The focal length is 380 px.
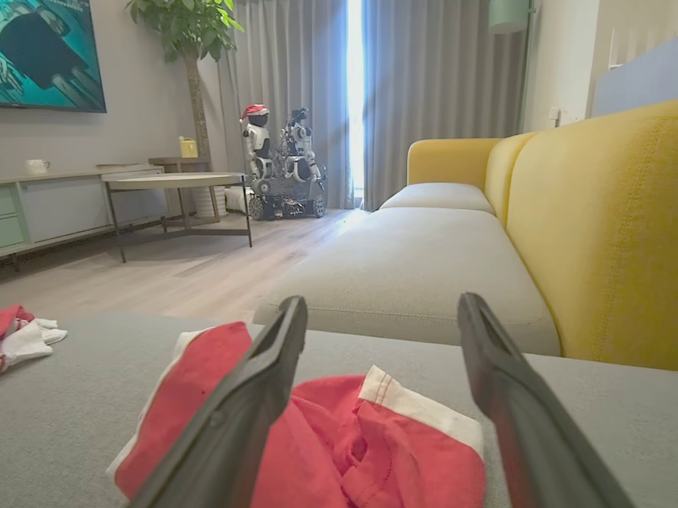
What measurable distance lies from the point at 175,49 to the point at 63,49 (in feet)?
3.32

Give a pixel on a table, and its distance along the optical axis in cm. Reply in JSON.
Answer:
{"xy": [174, 181], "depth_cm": 213.9}

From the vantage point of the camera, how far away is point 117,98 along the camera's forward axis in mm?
2942

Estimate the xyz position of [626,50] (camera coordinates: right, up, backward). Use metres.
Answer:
(1.151, 0.823, -1.416)

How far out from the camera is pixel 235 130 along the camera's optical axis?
412.0 centimetres

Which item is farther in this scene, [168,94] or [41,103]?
[168,94]

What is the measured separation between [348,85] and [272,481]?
3921 millimetres

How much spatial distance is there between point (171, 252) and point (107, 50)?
160.5 centimetres

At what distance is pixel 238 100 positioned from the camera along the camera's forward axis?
404.9cm

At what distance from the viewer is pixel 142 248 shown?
2575 mm

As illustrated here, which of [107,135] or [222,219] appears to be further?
[222,219]

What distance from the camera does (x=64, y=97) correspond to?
250.2cm

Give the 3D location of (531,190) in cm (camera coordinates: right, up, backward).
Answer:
(54.9, 18.3, -103.4)

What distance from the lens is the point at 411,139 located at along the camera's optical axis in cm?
363.2

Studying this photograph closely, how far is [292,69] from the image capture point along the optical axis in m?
3.82

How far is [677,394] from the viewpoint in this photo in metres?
0.32

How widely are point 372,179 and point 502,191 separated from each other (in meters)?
2.29

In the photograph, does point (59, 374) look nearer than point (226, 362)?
No

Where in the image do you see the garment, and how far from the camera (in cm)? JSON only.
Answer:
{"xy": [360, 444], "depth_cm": 23.0}
